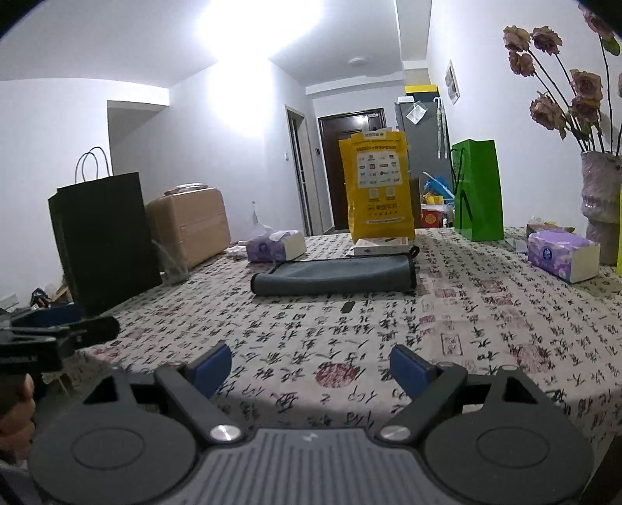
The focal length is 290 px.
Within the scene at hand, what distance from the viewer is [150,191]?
3.571m

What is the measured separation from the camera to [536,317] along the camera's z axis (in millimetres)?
296

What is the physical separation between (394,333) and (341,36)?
12.146ft

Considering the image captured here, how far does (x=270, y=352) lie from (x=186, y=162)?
3709 mm

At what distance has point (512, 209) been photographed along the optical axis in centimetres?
124.1

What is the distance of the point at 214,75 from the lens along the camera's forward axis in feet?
9.236

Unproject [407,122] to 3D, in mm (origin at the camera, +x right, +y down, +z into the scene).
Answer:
(1094, -1805, 2846)

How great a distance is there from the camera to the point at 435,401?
68 millimetres

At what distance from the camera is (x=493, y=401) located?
0.063 m

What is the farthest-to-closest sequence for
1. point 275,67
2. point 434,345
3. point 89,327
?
point 275,67, point 434,345, point 89,327

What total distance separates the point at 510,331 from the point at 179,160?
3.972 m

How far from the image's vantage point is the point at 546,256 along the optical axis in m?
0.407

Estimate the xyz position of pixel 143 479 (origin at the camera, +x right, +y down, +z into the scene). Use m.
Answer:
(-0.031, 0.037, 0.036)

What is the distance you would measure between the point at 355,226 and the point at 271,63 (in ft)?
12.014

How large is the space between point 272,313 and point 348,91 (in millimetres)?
5143

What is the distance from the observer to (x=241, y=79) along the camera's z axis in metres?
2.775

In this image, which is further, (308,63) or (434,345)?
(308,63)

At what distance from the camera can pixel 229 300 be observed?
54.5 cm

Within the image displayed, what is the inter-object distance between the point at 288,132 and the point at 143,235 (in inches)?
136.43

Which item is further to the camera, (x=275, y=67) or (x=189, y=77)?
(x=275, y=67)

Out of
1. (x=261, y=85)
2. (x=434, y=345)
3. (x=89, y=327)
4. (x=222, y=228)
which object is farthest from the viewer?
(x=261, y=85)

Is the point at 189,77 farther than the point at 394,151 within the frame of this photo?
Yes

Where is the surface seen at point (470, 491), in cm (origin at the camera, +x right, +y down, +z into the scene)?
(2.8, 3.7, 3.5)
